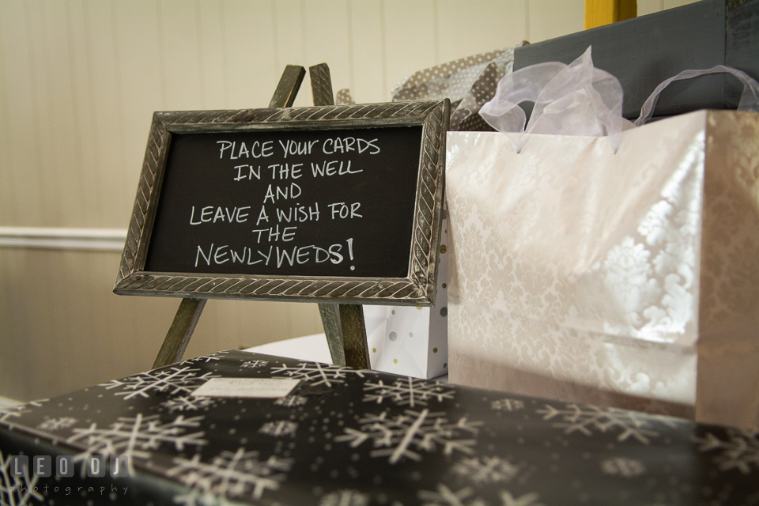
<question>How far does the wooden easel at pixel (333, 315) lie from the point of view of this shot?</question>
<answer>697mm</answer>
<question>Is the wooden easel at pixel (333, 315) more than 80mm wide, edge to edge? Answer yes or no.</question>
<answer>yes</answer>
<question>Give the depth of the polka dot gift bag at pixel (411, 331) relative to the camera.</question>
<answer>759mm</answer>
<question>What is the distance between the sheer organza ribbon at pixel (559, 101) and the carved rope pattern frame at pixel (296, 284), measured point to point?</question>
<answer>311mm</answer>
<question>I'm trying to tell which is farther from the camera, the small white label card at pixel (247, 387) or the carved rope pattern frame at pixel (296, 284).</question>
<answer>the carved rope pattern frame</answer>
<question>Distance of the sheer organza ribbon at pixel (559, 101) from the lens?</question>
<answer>585mm</answer>
